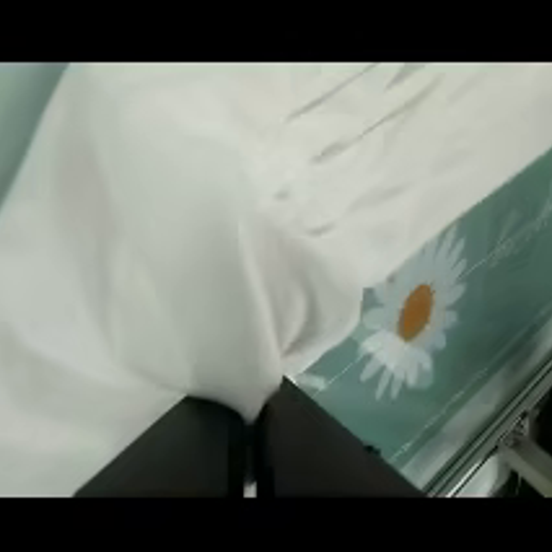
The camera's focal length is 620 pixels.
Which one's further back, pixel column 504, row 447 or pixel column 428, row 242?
pixel column 504, row 447
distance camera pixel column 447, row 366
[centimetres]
around 48.1 centimetres
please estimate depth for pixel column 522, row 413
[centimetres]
around 59.6 centimetres
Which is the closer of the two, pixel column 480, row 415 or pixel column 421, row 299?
pixel column 421, row 299
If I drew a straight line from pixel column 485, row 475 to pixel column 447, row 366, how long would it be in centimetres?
around 18.4 centimetres
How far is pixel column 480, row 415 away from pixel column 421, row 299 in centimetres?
around 19.8 centimetres
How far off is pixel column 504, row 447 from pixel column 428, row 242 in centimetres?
around 28.0 centimetres
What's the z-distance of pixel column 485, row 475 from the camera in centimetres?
around 59.9 centimetres
